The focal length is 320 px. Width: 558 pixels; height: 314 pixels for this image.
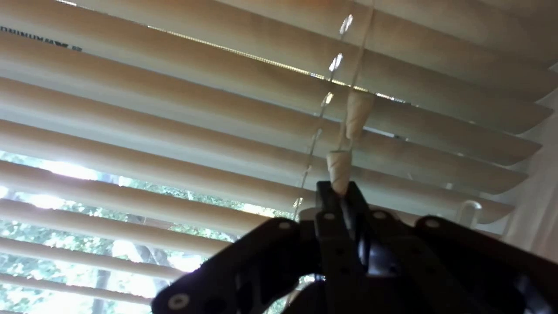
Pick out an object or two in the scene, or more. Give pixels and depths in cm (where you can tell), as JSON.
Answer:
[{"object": "glinting cord", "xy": [335, 63]}, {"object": "small cream tassel", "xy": [338, 170], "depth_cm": 15.9}, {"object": "slatted blind", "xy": [174, 153], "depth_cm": 17.4}]

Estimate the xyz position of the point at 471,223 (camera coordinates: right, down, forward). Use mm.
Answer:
(112, 38, 188)

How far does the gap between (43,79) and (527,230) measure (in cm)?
27.0

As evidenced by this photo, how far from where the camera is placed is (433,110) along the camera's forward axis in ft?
0.576

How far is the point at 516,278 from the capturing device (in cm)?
9.6

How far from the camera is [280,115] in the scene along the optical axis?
0.166 m

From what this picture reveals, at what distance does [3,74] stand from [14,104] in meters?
0.014

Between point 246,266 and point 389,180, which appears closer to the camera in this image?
point 246,266

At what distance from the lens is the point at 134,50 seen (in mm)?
155

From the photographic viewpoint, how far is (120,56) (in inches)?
6.16

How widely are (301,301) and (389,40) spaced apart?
132 mm

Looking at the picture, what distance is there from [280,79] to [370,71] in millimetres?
47

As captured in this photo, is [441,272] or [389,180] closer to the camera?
[441,272]

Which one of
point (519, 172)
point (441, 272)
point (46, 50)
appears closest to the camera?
point (441, 272)

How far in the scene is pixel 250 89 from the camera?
16.2cm

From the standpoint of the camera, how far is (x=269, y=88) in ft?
0.533

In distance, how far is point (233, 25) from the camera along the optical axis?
15.4 cm

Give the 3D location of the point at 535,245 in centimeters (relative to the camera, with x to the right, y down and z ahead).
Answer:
(14.4, 4.9, 18.1)
